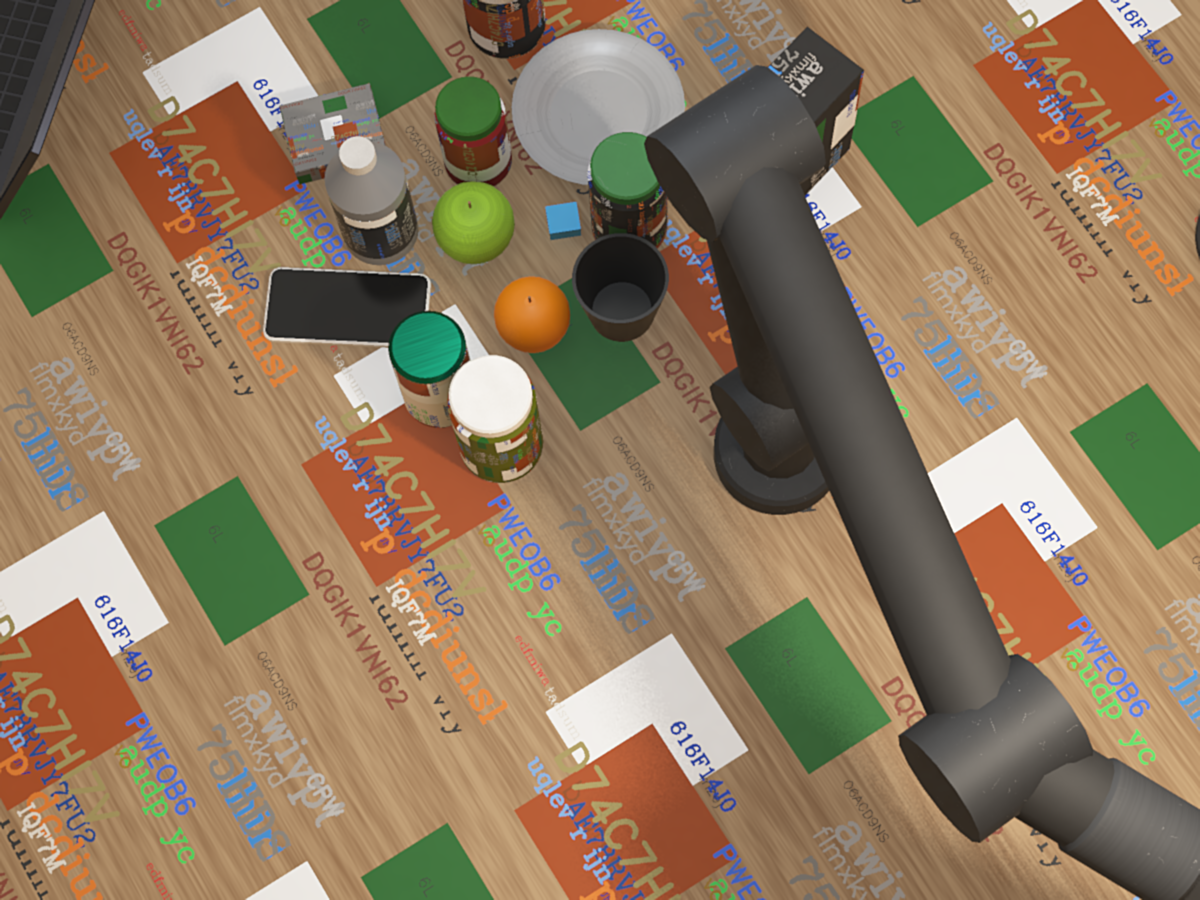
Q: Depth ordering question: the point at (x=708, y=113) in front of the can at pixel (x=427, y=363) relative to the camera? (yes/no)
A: yes
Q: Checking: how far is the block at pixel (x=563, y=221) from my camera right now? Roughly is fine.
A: It's roughly 2.0 meters from the lens.
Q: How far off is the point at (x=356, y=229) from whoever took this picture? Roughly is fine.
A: 1.9 meters.
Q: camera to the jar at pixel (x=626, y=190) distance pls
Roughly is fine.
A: About 1.9 meters.
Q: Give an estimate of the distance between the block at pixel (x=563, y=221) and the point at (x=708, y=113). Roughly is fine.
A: It's about 0.5 meters.
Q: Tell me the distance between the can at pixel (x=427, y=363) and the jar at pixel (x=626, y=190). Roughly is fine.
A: Around 0.2 meters, point to point.
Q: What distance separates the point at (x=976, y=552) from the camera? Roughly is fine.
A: Maybe 1.9 meters.
